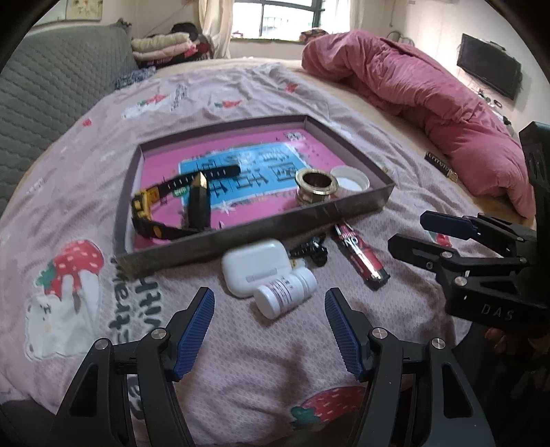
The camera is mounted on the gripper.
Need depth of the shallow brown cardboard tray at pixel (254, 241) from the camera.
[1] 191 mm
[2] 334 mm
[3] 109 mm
[1]
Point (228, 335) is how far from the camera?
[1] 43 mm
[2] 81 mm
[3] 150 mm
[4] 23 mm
[3]
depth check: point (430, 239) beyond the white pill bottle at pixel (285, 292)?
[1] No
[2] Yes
[2]
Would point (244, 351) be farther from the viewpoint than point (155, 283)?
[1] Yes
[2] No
[2]
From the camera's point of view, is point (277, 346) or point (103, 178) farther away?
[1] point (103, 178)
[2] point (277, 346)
[1]
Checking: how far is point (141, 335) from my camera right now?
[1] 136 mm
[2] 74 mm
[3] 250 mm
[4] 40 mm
[1]
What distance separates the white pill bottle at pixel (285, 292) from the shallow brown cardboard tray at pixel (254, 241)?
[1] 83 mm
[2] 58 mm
[2]
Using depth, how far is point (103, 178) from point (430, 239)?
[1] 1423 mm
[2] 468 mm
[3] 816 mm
[2]
